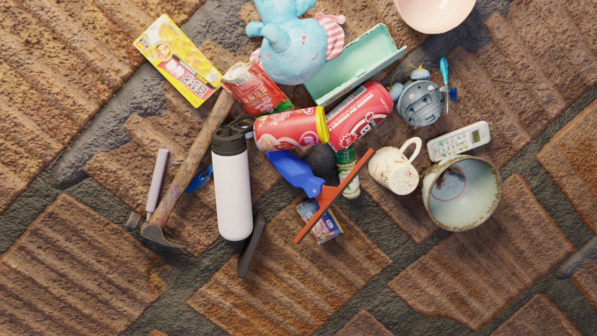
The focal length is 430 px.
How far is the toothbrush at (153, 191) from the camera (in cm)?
83.1
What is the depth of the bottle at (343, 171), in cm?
86.6
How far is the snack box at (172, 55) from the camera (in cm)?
75.6
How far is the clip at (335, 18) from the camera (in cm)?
77.5
